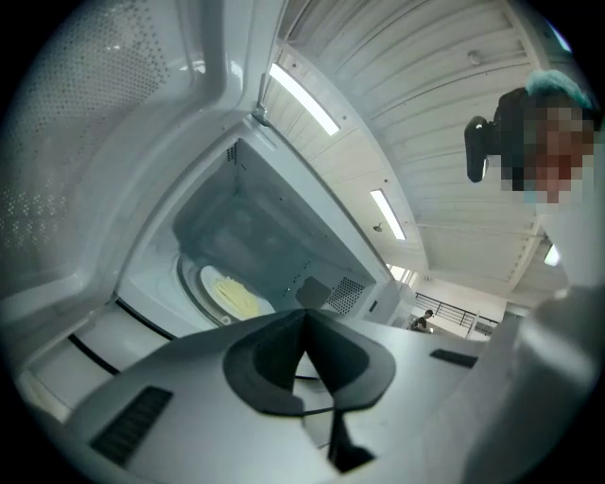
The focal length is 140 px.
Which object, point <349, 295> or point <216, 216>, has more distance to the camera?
Point <216, 216>
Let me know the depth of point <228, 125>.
7.9 cm
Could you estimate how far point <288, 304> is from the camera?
32.7 cm
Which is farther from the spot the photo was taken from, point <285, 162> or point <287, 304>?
Point <287, 304>
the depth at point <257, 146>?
10.3 cm
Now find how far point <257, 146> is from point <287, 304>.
32.6 cm
